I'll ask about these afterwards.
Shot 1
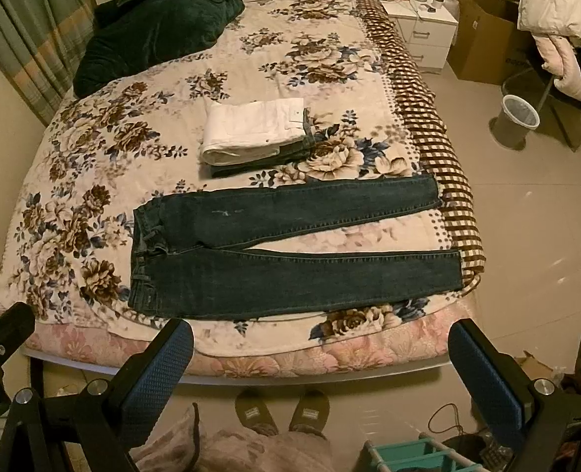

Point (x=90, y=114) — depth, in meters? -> ~1.128 m
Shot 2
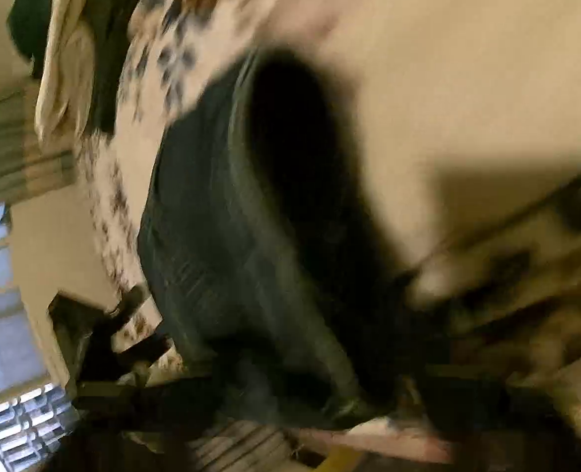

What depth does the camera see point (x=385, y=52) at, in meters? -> ~0.100 m
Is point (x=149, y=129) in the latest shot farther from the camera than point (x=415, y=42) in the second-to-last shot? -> no
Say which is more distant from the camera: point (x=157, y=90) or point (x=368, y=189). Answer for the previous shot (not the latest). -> point (x=157, y=90)
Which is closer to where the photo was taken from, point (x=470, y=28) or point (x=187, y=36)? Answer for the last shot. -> point (x=470, y=28)
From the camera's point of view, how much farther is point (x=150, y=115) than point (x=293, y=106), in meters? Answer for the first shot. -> ~0.212 m
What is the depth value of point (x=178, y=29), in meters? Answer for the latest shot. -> ~0.206 m
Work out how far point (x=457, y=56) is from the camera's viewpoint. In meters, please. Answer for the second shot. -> ~0.081 m
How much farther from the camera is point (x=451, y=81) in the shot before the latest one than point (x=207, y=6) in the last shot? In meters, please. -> 1.573 m
